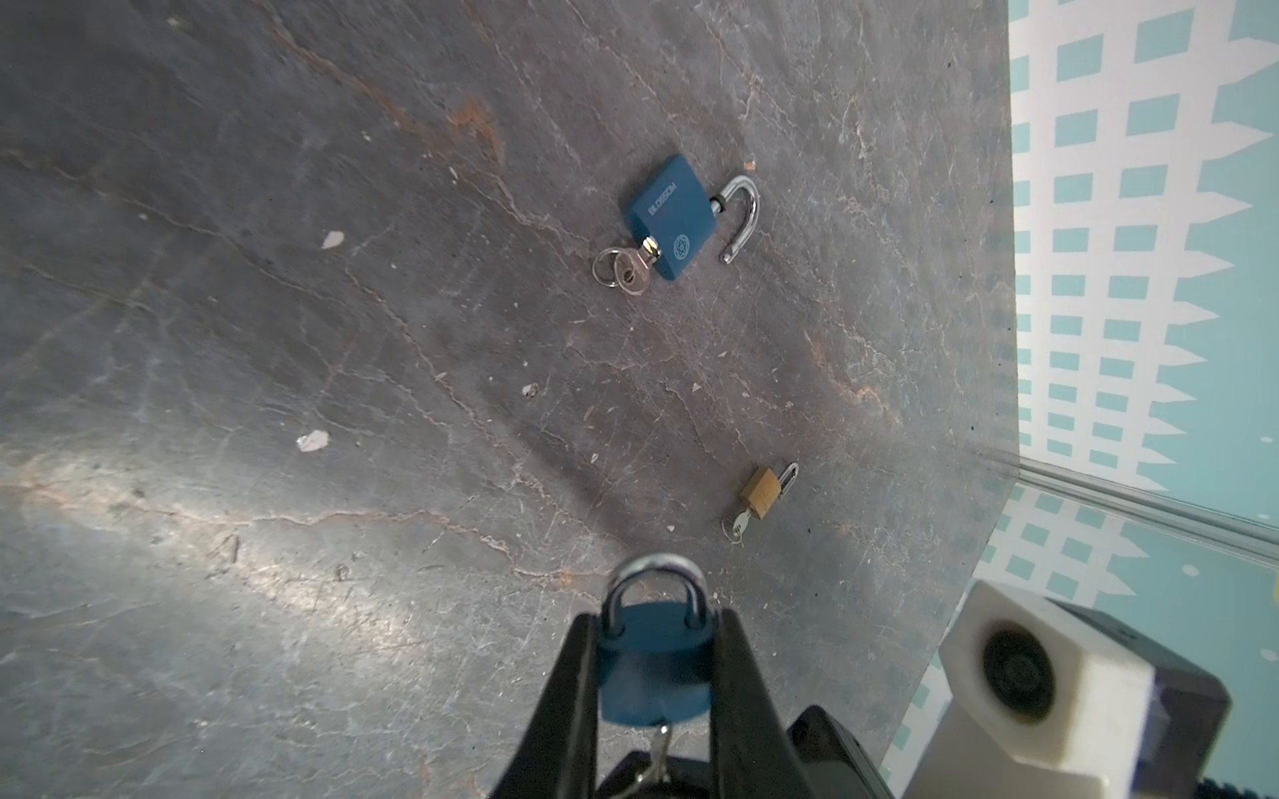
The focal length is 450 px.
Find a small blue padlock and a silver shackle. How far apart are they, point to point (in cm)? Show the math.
Small blue padlock: pixel (655, 636), depth ≈ 8.3 cm
Silver shackle: pixel (668, 564), depth ≈ 9.1 cm
Difference across the image ≈ 1.0 cm
Depth difference = 9.1 - 8.3 = 0.8 cm
Straight-line distance = √(difference across the image² + depth difference²) = √(1.0² + 0.8²) = 1.3 cm
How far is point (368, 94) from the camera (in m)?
0.135
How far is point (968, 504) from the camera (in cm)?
59.1
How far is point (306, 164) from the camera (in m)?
0.130
